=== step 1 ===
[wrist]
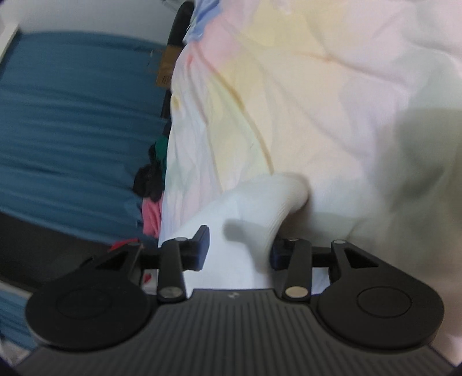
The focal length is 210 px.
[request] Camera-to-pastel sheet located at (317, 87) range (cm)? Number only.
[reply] 16.7
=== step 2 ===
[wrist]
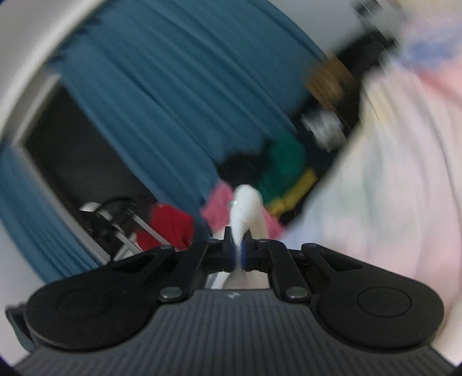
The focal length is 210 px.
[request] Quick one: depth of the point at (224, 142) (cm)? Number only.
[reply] 155.6
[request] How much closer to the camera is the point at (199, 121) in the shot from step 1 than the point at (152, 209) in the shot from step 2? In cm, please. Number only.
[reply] 83.1
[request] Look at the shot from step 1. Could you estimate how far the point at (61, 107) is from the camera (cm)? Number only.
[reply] 128.9
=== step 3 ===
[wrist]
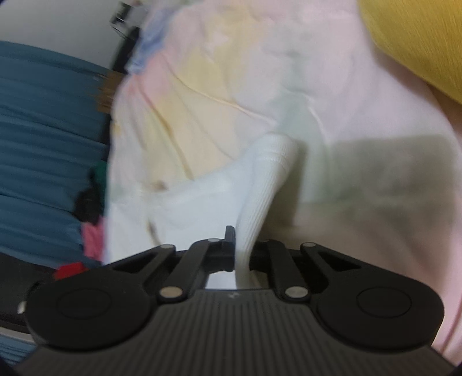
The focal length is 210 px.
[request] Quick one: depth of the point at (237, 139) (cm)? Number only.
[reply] 23.7
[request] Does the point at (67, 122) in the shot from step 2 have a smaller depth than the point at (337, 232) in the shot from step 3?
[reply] no
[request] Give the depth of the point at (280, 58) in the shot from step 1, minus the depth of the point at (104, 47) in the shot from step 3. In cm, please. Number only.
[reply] -106.9
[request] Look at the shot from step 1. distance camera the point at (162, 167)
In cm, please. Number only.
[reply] 122.8
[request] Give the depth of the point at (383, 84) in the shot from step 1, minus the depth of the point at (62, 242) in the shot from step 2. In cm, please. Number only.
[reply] -130.6
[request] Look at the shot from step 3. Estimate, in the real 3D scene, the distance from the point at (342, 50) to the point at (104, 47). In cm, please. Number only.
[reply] 191.5
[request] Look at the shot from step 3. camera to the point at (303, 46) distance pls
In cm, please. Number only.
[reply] 18.1
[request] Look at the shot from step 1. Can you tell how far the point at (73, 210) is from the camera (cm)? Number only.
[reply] 134.7
